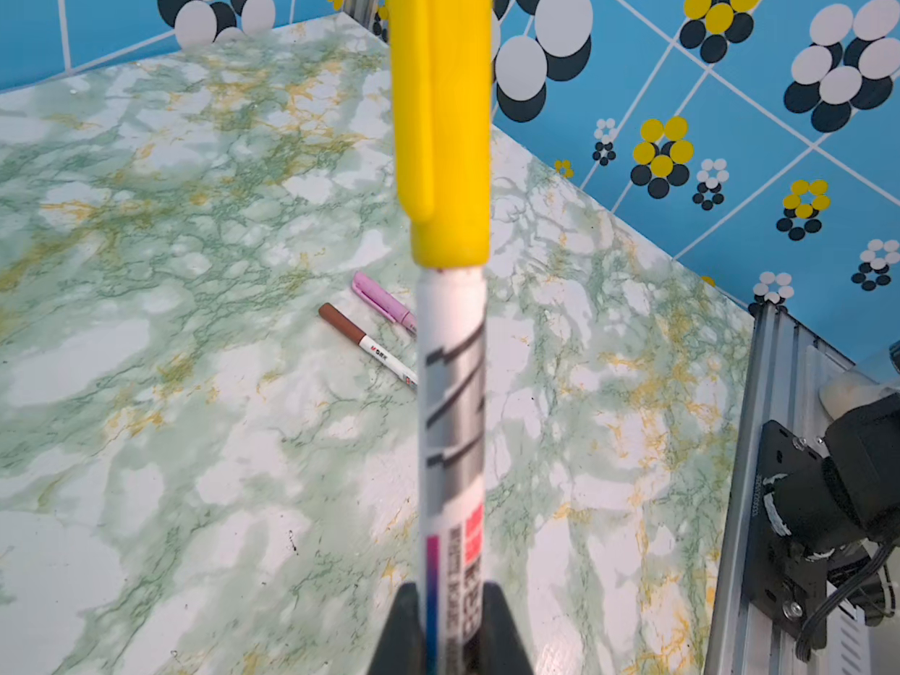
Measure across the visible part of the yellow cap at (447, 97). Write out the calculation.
True span: about 1.1 cm
Opposite edges: (393, 97), (489, 97)
Apparent span = 489 - 393 = 96 px
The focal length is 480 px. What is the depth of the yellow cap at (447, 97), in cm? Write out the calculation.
Distance = focal length * true span / apparent span = 480 * 1.1 / 96 = 5.5 cm
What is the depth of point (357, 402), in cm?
36.5
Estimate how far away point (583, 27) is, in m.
0.618
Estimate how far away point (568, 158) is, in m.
0.708
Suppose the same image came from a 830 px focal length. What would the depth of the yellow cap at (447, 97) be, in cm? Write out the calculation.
Distance = focal length * true span / apparent span = 830 * 1.1 / 96 = 9.5 cm
